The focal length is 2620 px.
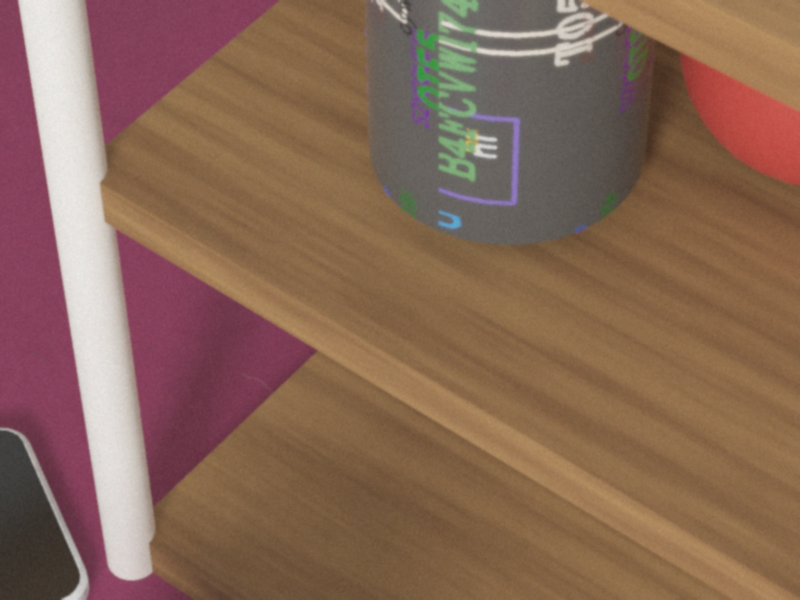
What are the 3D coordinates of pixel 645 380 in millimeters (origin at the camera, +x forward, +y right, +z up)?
(653, 61, -20)

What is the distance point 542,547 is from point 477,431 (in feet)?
0.566

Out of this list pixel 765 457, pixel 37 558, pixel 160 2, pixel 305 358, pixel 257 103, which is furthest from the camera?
pixel 160 2

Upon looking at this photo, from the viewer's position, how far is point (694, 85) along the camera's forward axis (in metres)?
0.675

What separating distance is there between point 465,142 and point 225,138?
0.288 feet

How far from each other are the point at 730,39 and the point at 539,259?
7.12 inches

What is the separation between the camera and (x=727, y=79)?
2.164 ft

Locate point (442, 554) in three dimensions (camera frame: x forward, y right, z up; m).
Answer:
(0.818, 0.013, -0.080)

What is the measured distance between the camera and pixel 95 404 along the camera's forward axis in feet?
2.516

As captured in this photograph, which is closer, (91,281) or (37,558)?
(91,281)

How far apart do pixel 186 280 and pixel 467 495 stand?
14.5 cm

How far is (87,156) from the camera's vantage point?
2.267 ft

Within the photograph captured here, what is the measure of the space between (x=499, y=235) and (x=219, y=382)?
23.3 cm

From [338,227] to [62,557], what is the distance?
19.4 cm

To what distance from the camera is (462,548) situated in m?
0.820

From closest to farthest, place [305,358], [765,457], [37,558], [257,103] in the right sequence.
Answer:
[765,457], [257,103], [37,558], [305,358]

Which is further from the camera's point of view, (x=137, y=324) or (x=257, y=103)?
(x=137, y=324)

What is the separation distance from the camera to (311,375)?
867mm

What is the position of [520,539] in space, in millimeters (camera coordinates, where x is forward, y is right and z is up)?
(822, 38, -75)

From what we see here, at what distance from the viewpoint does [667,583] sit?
31.90 inches

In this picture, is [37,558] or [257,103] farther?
[37,558]

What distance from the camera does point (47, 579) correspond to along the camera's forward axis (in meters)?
0.822

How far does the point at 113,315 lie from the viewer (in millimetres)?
740
